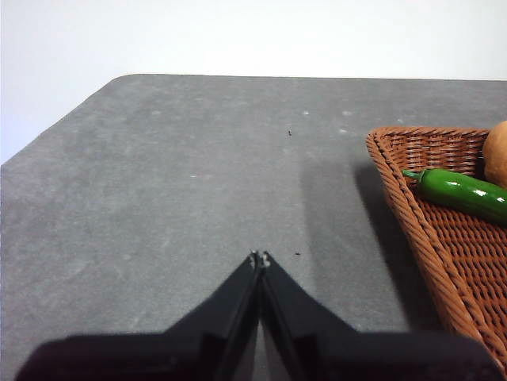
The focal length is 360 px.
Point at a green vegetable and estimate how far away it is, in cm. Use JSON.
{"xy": [478, 198], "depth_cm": 30.7}
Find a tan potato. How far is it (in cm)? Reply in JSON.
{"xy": [495, 146], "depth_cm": 33.4}
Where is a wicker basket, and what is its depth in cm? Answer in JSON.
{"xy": [460, 249], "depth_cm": 28.8}
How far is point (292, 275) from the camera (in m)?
0.280
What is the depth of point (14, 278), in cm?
27.5
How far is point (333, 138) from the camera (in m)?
0.490
